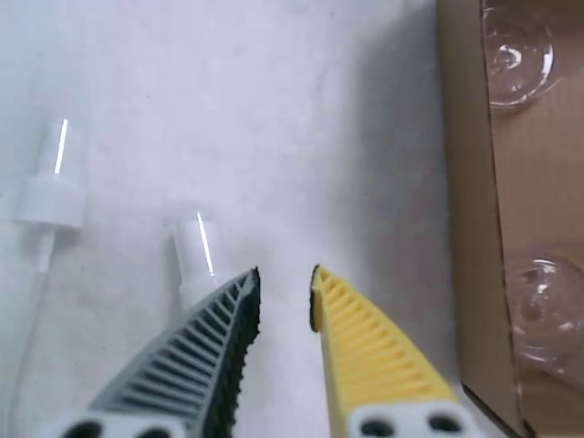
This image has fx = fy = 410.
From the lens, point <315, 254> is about 161 millimeters away.
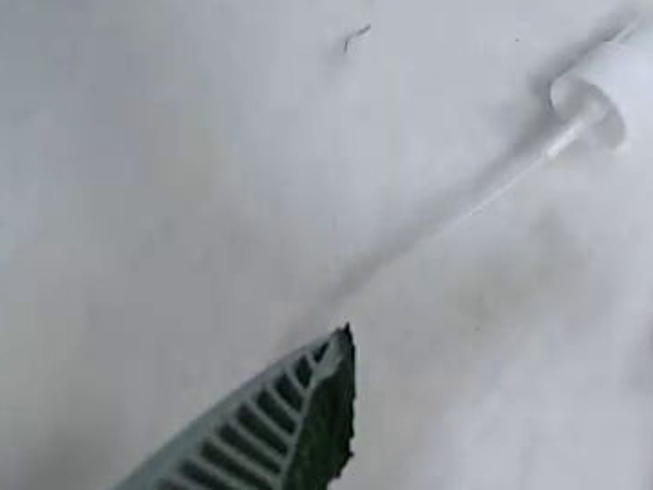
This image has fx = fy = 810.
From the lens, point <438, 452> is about 183 millimeters away.
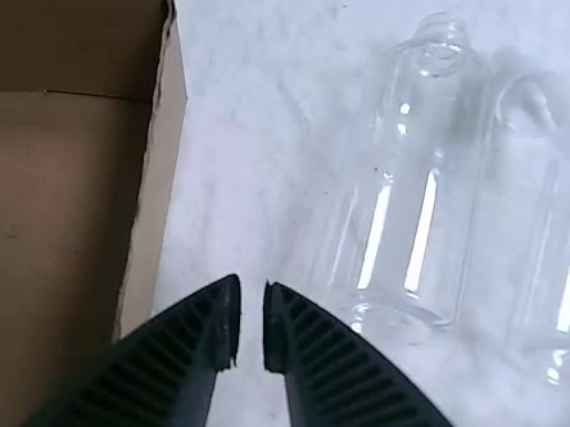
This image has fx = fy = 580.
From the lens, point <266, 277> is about 188 millimeters away.
